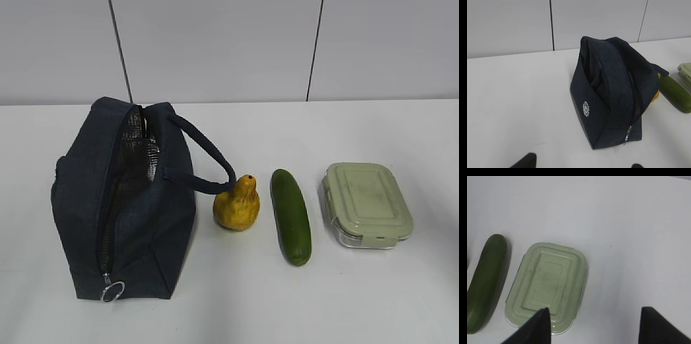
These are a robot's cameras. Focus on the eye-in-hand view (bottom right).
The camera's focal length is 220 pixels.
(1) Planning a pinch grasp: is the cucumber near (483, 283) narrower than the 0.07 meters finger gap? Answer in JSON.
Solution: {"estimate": true}
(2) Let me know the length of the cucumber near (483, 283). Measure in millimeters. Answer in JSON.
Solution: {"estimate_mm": 172}
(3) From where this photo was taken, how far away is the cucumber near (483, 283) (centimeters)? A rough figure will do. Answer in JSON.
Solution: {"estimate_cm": 35}
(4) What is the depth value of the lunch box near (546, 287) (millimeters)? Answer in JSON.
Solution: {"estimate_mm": 343}
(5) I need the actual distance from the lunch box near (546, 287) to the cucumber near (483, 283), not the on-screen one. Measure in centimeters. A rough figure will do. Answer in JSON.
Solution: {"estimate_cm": 10}
